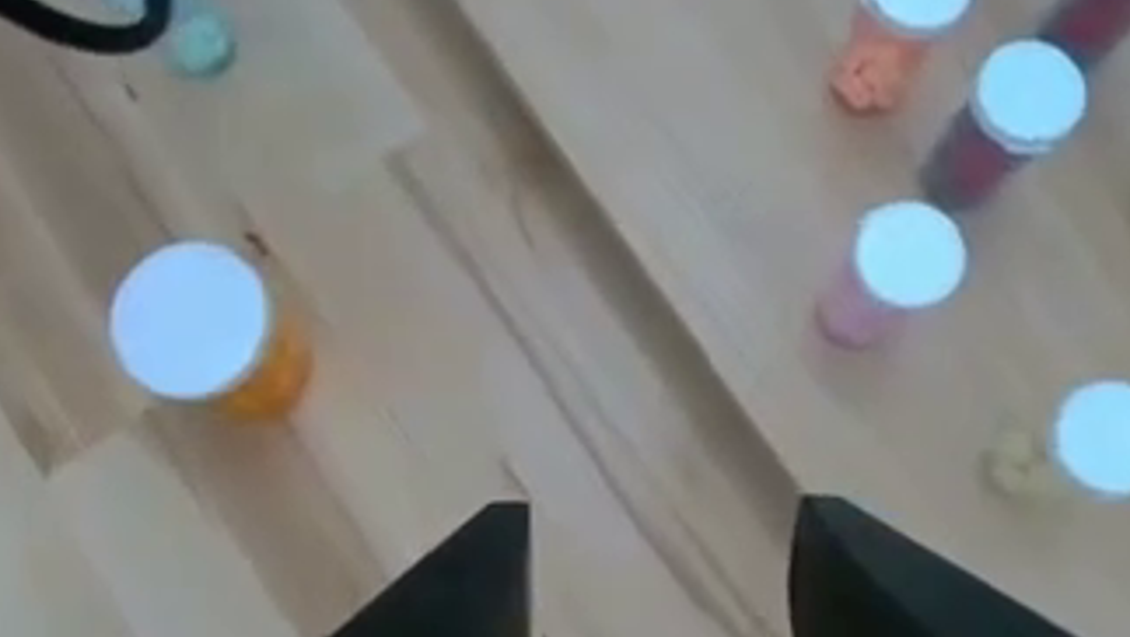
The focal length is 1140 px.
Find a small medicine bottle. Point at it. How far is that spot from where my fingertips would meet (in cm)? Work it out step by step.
Where the fingertips would meet: pixel (670, 553), depth ≈ 10.9 cm
Small medicine bottle: pixel (211, 344), depth ≈ 31.8 cm
Ahead = object depth − fingertip depth = 31.8 − 10.9 = 20.9 cm
Right of the fingertips ≈ -10.8 cm
Down from the fingertips ≈ -2.3 cm
Straight-line distance = √(ahead² + right² + down²) = √(20.9² + (-10.8)² + (-2.3)²) = 23.6 cm
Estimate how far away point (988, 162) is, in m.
0.300
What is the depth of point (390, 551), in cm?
37.0
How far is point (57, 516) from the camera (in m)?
0.377
